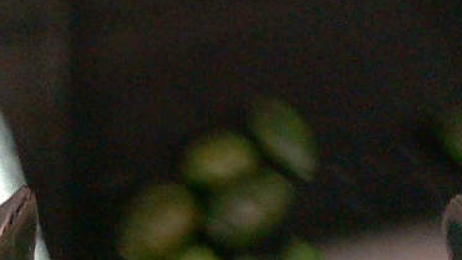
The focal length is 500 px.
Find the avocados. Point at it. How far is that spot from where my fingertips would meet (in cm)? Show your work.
Where the fingertips would meet: pixel (237, 211), depth ≈ 10.0 cm
Avocados: pixel (229, 220), depth ≈ 47.8 cm
Forward = object depth - fingertip depth = 47.8 - 10.0 = 37.8 cm
Right of the fingertips ≈ 2.2 cm
Down from the fingertips ≈ 9.3 cm
Total distance = √(forward² + right² + down²) = √(37.8² + 2.2² + 9.3²) = 39.0 cm
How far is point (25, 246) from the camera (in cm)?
9.3
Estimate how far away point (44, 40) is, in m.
0.70
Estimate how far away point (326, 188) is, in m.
0.53
